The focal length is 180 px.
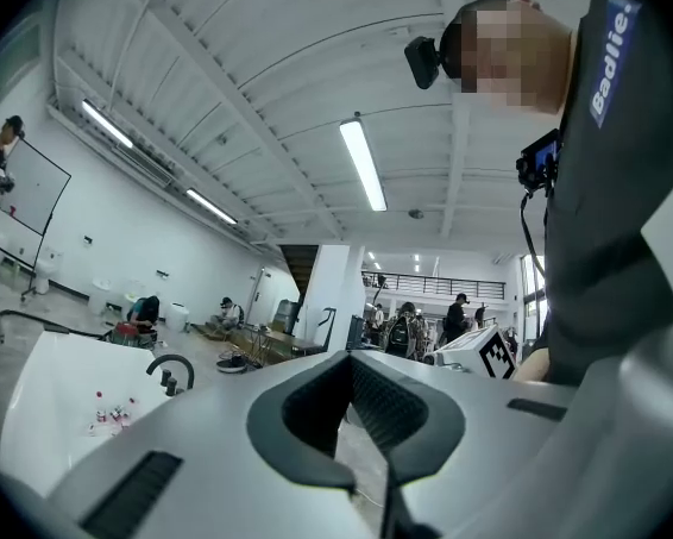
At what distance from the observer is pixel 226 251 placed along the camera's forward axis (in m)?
4.726

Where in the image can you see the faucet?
(186, 373)

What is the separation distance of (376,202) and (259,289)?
4.250 meters

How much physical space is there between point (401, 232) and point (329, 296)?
2.026 m

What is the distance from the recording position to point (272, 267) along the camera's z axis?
527.1 centimetres

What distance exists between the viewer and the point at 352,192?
8.263 feet

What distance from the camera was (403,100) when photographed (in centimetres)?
112.8

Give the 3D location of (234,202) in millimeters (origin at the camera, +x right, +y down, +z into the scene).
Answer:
(-2059, -1324, 3248)

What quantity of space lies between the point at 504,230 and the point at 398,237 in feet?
6.109

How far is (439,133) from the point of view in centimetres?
130.8

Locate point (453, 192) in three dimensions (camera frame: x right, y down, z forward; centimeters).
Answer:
(134.1, -89.2, 172.4)

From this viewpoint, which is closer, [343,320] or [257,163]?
[257,163]

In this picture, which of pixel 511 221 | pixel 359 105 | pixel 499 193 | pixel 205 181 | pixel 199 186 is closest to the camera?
pixel 359 105

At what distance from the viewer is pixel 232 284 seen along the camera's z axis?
4.994 m

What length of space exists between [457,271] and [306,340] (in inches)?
218.87

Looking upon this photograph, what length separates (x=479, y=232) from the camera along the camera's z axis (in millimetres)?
2522

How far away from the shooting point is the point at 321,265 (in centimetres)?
393.7

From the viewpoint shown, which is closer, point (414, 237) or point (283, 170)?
point (283, 170)
